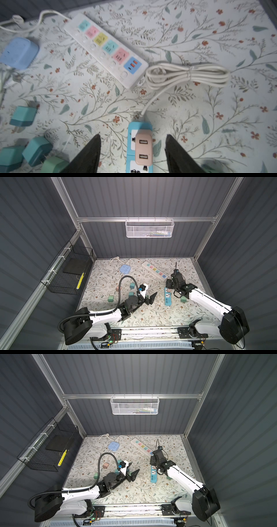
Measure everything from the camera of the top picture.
When the spot at (139, 24) and the floral-patterned tabletop located at (210, 44) are compared by camera distance, the farther is the spot at (139, 24).
The real-world distance between the spot at (43, 142) and the floral-patterned tabletop located at (210, 44) is approximately 473 millimetres.
Measured from the camera, the spot at (43, 142) is 232 millimetres away.
A string stretched from the spot at (128, 164) to the spot at (56, 68) would measure 332 millimetres.
